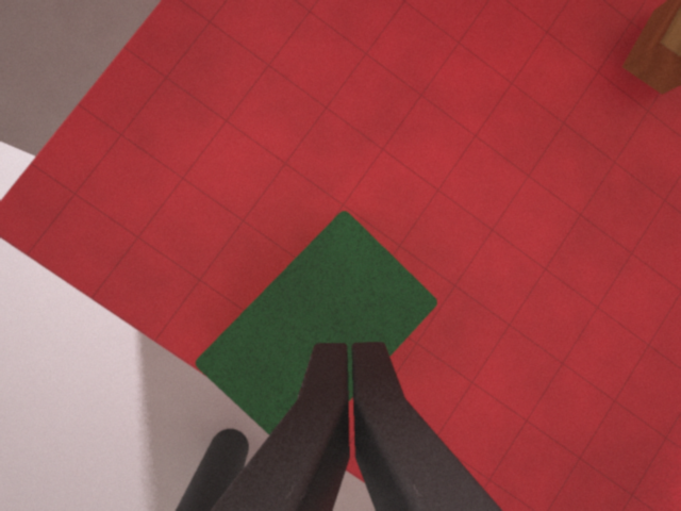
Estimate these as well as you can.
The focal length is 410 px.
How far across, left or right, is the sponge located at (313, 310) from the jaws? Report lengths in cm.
1.6 centimetres left
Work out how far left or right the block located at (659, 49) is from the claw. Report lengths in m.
0.173 metres right
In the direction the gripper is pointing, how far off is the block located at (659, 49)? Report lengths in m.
0.157 metres
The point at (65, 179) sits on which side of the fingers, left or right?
left
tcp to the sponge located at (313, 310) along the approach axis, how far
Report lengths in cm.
8.1 centimetres
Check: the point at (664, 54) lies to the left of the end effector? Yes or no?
no
